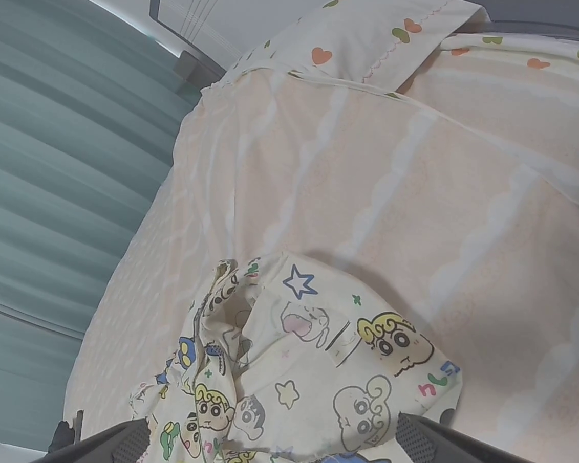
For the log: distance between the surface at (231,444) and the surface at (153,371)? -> About 255 millimetres apart.
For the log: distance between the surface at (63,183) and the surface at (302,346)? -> About 1528 millimetres apart.
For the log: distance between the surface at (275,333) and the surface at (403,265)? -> About 106 millimetres apart.
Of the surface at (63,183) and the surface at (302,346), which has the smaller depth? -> The surface at (302,346), it seems.
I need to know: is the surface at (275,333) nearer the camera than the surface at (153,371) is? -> yes
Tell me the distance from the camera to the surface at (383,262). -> Its depth is about 179 millimetres.
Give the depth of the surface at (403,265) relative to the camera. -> The camera is 168 millimetres from the surface at (403,265).
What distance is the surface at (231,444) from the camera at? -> 170 millimetres.
